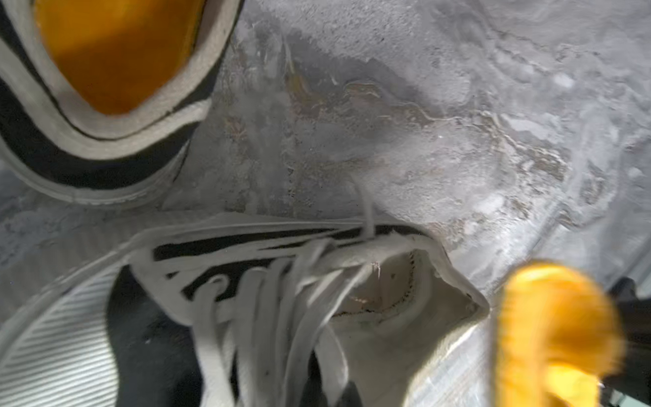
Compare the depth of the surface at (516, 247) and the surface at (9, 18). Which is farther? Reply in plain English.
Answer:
The surface at (516, 247) is farther.
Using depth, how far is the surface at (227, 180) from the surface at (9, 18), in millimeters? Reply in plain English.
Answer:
That's roughly 112 millimetres.
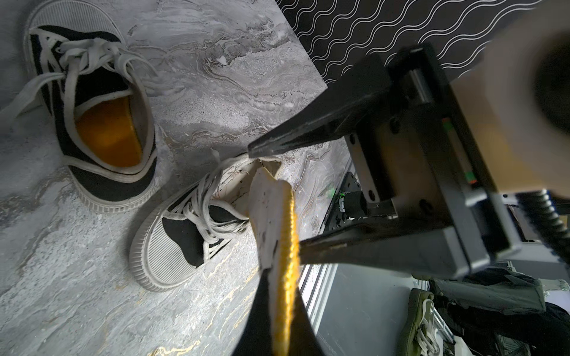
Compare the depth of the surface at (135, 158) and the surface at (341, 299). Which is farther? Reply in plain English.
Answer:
The surface at (341, 299) is farther.
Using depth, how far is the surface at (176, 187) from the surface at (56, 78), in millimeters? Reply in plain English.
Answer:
That's roughly 162 millimetres.
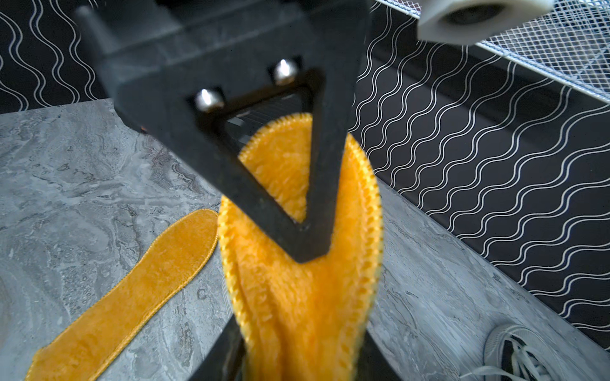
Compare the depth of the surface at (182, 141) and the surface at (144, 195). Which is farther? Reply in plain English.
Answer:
The surface at (144, 195) is farther.
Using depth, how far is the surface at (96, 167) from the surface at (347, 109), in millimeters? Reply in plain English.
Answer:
That's roughly 453 millimetres.
